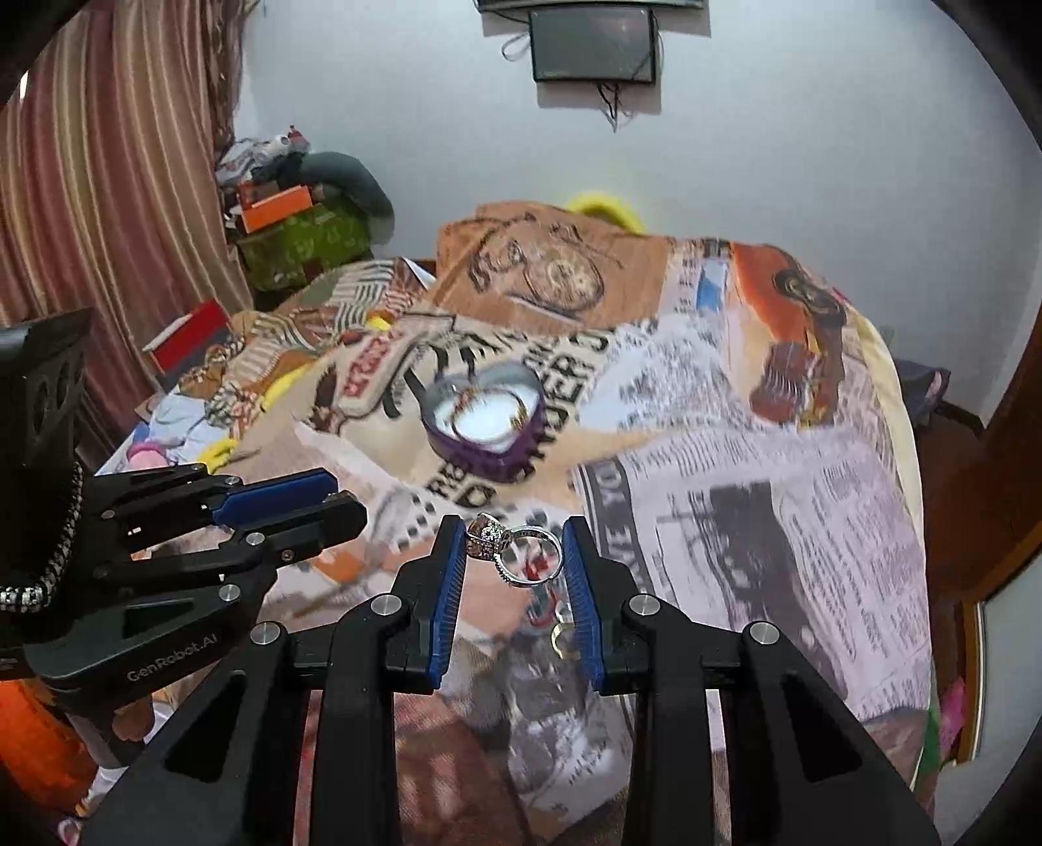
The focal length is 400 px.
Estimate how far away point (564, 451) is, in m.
0.31
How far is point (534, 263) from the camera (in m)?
0.59
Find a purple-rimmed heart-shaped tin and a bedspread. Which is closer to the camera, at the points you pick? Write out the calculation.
Purple-rimmed heart-shaped tin: at (493, 465), depth ≈ 29.6 cm
Bedspread: at (725, 444), depth ≈ 26.5 cm
Compare the depths: 26.5 < 29.6
Answer: bedspread
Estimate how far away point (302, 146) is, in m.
1.18
